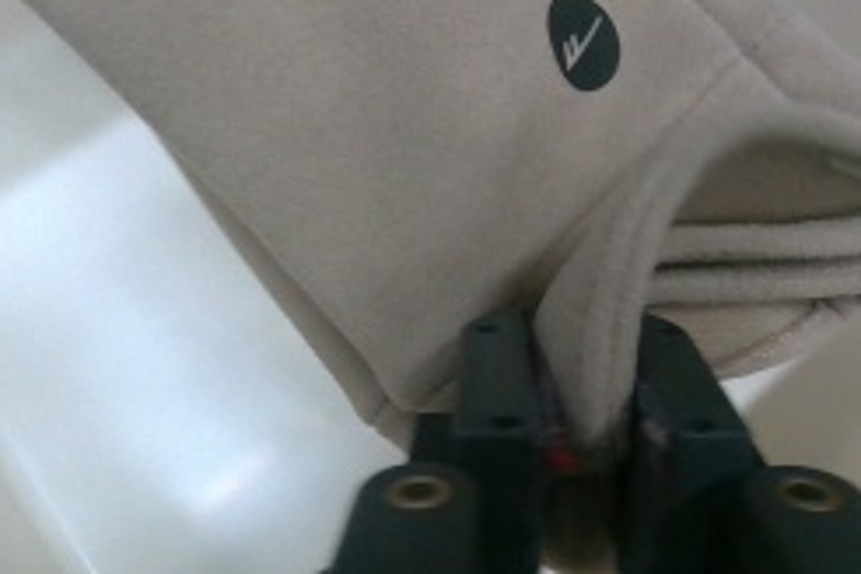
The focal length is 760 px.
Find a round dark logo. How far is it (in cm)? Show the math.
Location: (582, 26)
Endpoints: (551, 42), (617, 42)
Size in pixels = 617 − 551 = 66 px
Real size ≈ 1.1 cm
Distance from the camera = focal length × real size / size in pixels = 760 × 1.1 / 66 = 12.7 cm
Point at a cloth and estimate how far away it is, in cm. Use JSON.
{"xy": [488, 120], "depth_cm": 12.8}
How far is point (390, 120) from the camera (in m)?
0.125
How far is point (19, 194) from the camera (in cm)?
23.2
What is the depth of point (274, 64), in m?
0.120
